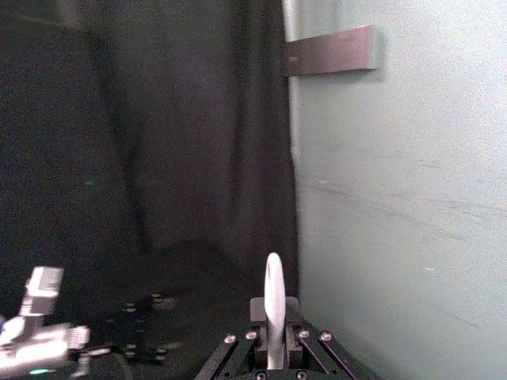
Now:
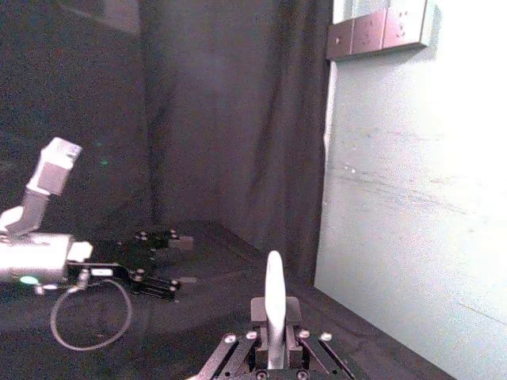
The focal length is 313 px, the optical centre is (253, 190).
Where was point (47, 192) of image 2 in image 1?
[40, 314]
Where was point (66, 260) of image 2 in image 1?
[67, 349]
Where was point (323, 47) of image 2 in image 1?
[282, 67]
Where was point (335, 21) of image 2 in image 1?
[288, 39]
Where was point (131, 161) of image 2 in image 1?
[112, 204]
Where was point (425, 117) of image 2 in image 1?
[381, 136]
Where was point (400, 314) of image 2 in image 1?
[375, 307]
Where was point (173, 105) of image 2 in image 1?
[144, 146]
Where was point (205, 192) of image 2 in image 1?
[187, 218]
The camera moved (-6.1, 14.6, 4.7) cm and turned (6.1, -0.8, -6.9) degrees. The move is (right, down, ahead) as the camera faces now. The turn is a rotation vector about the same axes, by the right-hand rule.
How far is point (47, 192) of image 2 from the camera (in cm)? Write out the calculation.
Match in image 1: (40, 314)
Lens distortion: small
With the camera's turn undone = (40, 314) rotated by (-6.1, 0.8, 6.9) degrees = (21, 325)
Parallax in y = 325 - 192 = 133 px
Pixels from centre = 325 - 190 = 135 px
Depth = (focal length * move down - pixels from centre * move ahead) / parallax = (313 * 14.6 - 135 * 4.7) / 133 = (4569.8 - 634.5) / 133 = 3935.3 / 133 = 29.6 cm
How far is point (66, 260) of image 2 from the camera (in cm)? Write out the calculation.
Match in image 1: (67, 349)
Lens distortion: small
With the camera's turn undone = (67, 349) rotated by (-6.1, 0.8, 6.9) degrees = (42, 367)
Parallax in y = 367 - 260 = 107 px
Pixels from centre = 367 - 190 = 177 px
Depth = (focal length * move down - pixels from centre * move ahead) / parallax = (313 * 14.6 - 177 * 4.7) / 107 = (4569.8 - 831.9) / 107 = 3737.9 / 107 = 34.9 cm
